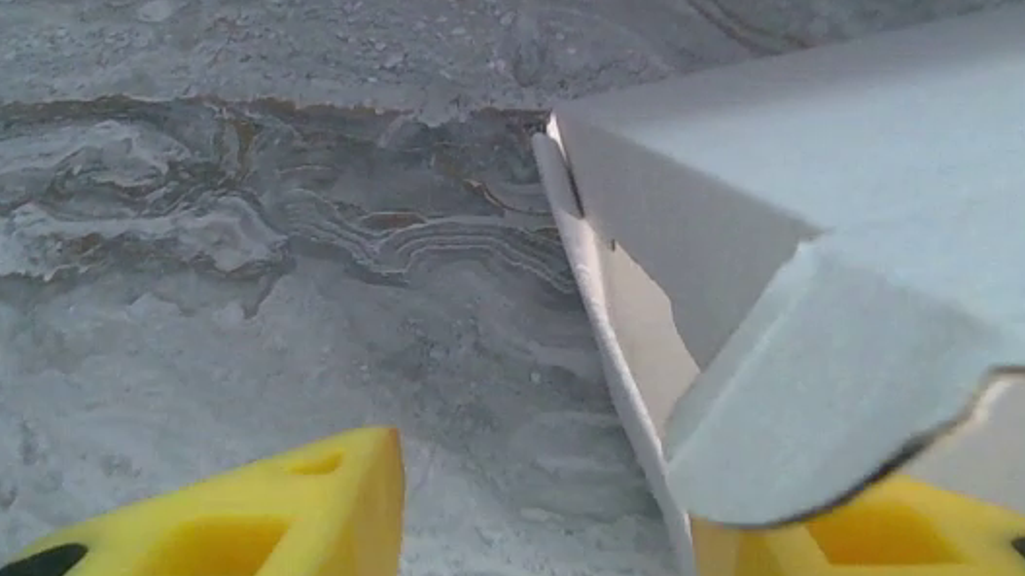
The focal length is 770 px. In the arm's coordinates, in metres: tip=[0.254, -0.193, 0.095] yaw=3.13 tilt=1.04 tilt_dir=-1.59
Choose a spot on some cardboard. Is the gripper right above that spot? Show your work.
Cardboard: at (843, 294)
Where the gripper would land: (534, 562)
Offset right in the image ≈ 0.021 m
Offset up in the image ≈ 0.001 m
Image right, in the arm's axes = (cos(yaw), sin(yaw)) = (cos(3.13), sin(3.13)) = (-1.000, 0.012)
Image up, in the arm's axes = (-sin(yaw), cos(yaw)) = (-0.012, -1.000)
Move = offset right × image right + offset up × image up = 0.021 × (-1.000, 0.012) + 0.001 × (-0.012, -1.000) = (-0.021, -0.001) m
Goal = tip + move = (0.254, -0.193) + (-0.021, -0.001) = (0.233, -0.194) m
Length of the move = √((-0.021)² + (-0.001)²) = 0.021 m
Lined up (within 0.02 m)? 0.021 ≥ 0.02, so no
